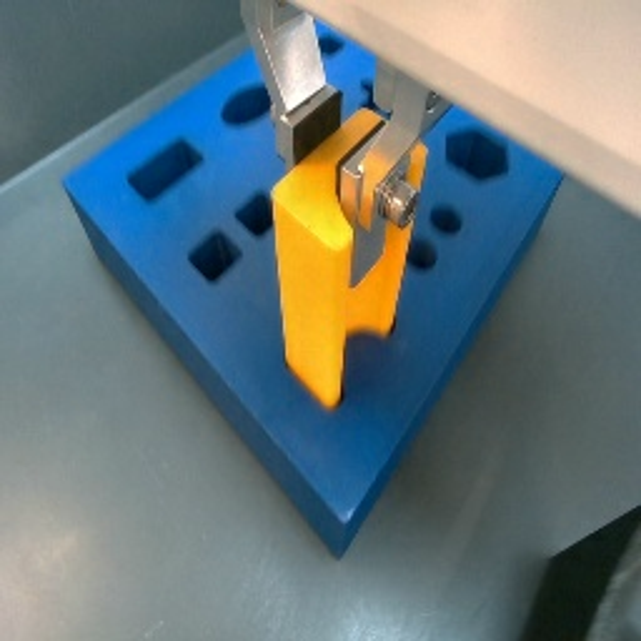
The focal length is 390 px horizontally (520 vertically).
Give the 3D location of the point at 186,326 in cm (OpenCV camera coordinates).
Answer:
(-6.0, 0.2, 18.5)

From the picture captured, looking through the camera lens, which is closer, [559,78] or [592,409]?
[559,78]

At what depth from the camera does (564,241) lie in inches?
10.93

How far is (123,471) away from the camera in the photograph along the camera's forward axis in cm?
20.5

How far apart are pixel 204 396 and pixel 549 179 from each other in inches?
8.93

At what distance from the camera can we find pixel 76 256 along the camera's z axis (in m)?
0.276

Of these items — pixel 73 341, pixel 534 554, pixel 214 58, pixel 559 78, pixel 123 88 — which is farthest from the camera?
pixel 214 58

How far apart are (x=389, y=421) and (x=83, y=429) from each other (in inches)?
6.64

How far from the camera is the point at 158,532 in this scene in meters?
0.191

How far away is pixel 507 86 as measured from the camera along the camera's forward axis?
0.216 ft

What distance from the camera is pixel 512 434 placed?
21.3 cm

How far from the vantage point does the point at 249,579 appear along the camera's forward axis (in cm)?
18.1

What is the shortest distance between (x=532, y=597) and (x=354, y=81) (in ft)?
0.846

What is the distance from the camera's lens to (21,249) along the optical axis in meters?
0.281

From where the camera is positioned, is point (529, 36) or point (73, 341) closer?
point (529, 36)

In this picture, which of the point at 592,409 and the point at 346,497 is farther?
the point at 592,409

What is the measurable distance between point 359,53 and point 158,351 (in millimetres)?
221

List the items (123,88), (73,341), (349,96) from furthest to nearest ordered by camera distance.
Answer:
(123,88) > (349,96) > (73,341)

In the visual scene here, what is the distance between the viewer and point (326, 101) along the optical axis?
127 millimetres

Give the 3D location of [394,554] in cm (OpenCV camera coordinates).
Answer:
(3.9, 8.4, 18.6)

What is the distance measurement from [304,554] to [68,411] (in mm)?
147

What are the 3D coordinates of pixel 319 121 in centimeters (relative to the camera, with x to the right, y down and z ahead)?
(0.2, -4.9, 12.8)

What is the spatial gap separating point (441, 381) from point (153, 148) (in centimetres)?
20.3
